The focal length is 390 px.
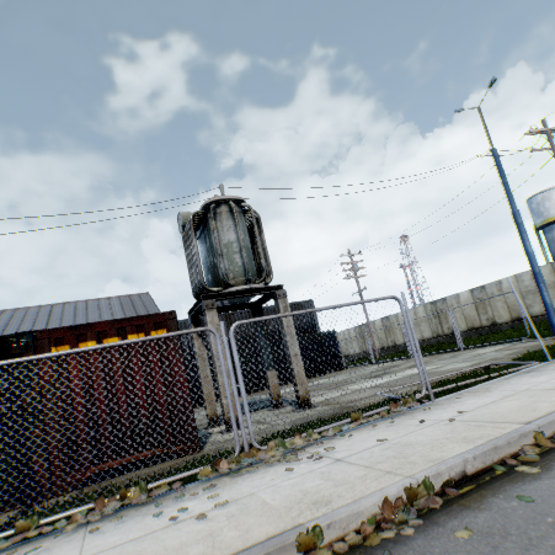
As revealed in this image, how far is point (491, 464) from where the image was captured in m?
3.99

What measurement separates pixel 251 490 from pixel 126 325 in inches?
191

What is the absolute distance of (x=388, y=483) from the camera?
12.2 feet

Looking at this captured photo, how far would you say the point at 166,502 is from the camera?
4938mm

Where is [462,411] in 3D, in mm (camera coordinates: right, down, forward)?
(2743, 2003, 5646)

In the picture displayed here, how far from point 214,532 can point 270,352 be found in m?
9.63

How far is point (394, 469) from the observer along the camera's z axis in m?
4.06

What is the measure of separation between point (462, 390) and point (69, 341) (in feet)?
25.9

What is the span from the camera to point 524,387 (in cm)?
669

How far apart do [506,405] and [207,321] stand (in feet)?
23.8

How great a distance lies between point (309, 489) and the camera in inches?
162

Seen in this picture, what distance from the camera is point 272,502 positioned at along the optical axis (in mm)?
3970

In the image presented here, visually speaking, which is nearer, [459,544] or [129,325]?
[459,544]

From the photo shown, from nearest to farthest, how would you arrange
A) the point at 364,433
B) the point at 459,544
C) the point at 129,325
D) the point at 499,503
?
the point at 459,544, the point at 499,503, the point at 364,433, the point at 129,325

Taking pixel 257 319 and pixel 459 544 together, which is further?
pixel 257 319

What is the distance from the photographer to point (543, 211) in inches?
1551

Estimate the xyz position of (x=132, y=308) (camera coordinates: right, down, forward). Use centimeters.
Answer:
(-1986, 440, 5510)

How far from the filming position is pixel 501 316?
2603cm

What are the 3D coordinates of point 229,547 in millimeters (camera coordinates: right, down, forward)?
(-390, 2216, 3173)

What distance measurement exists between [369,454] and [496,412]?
80.3 inches

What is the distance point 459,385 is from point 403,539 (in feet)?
21.7

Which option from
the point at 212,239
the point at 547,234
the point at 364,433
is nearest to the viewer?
the point at 364,433

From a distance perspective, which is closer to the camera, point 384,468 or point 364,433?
point 384,468
